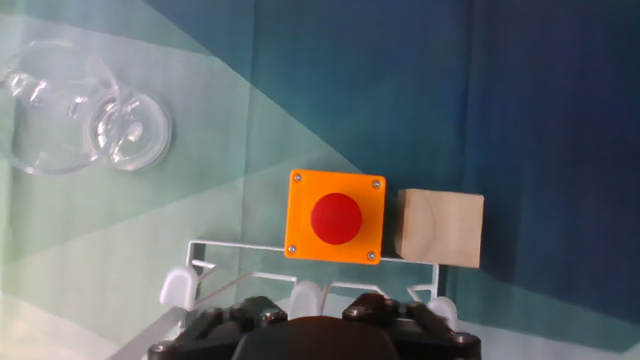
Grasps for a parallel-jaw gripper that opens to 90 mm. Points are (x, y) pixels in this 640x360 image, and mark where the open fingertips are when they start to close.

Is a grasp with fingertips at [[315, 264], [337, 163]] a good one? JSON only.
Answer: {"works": true}

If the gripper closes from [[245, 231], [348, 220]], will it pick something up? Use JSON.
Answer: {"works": false, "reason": "blocked"}

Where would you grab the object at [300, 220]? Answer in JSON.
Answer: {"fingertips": [[281, 218], [385, 215]]}

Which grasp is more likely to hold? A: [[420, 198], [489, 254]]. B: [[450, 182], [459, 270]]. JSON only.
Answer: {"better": "B", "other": "finger_hits_object"}

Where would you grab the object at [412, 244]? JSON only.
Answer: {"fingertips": [[412, 272], [454, 179]]}

